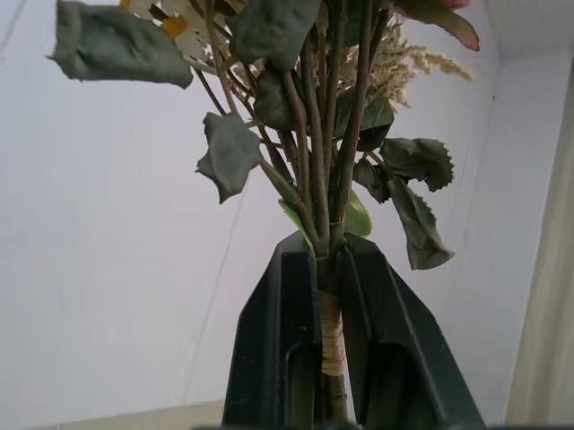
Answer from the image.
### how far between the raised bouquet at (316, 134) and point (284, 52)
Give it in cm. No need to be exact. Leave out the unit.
2

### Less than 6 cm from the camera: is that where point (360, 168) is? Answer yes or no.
no

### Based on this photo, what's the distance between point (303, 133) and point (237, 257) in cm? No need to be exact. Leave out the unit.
61

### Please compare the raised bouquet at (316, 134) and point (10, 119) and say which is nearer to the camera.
raised bouquet at (316, 134)

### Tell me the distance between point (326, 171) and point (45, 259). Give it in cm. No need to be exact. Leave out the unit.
48

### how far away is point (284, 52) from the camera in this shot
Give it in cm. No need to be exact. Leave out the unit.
8

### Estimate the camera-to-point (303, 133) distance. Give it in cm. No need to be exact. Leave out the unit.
9

